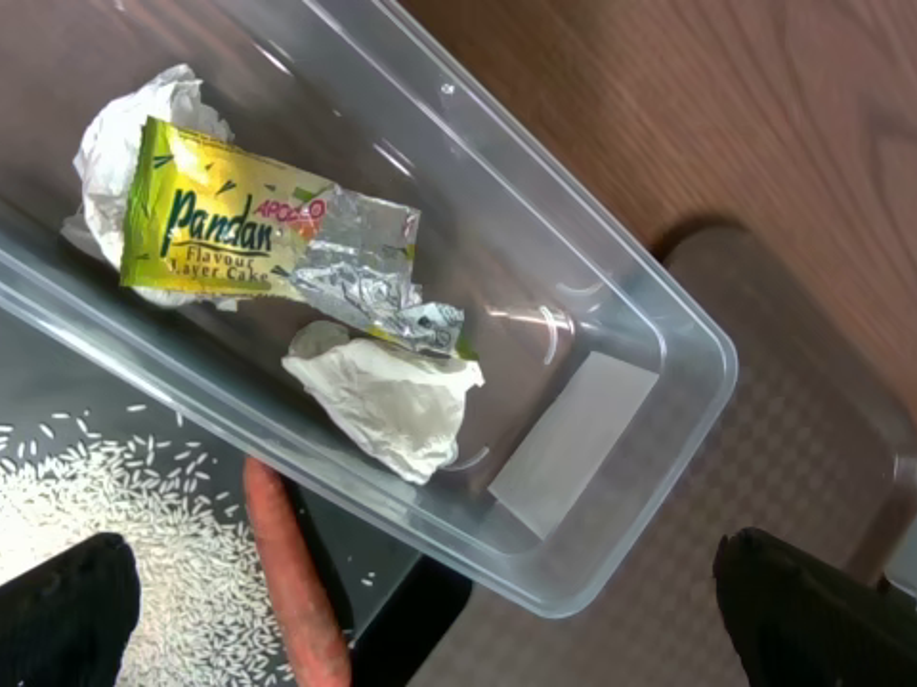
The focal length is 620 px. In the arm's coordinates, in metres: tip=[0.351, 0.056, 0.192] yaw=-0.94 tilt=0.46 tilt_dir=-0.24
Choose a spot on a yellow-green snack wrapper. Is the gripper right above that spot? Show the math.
Yellow-green snack wrapper: at (224, 210)
Going straight down, the gripper lands at: (263, 351)
Error right in the picture ≈ -0.016 m
Error up in the picture ≈ 0.059 m
Picture right, in the arm's axes = (cos(yaw), sin(yaw)) = (cos(-0.94), sin(-0.94)) = (0.590, -0.808)
Picture up, in the arm's axes = (-sin(yaw), cos(yaw)) = (0.808, 0.590)
Move = error right × picture right + error up × picture up = -0.016 × (0.590, -0.808) + 0.059 × (0.808, 0.590) = (0.038, 0.048) m
Goal = tip + move = (0.351, 0.056) + (0.038, 0.048) = (0.389, 0.104) m
Distance to move = √(0.038² + 0.048²) = 0.061 m
Lined up (within 0.02 m)? 0.061 ≥ 0.02, so no
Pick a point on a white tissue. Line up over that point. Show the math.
White tissue: at (386, 390)
Going straight down, the gripper lands at: (263, 351)
Error right in the picture ≈ 0.047 m
Error up in the picture ≈ -0.013 m
Picture right, in the arm's axes = (cos(yaw), sin(yaw)) = (cos(-0.94), sin(-0.94)) = (0.590, -0.808)
Picture up, in the arm's axes = (-sin(yaw), cos(yaw)) = (0.808, 0.590)
Move = error right × picture right + error up × picture up = 0.047 × (0.590, -0.808) + (-0.013) × (0.808, 0.590) = (0.017, -0.046) m
Goal = tip + move = (0.351, 0.056) + (0.017, -0.046) = (0.368, 0.010) m
Distance to move = √(0.017² + (-0.046)²) = 0.049 m
Lined up already (within 0.02 m)? 0.049 ≥ 0.02, so no
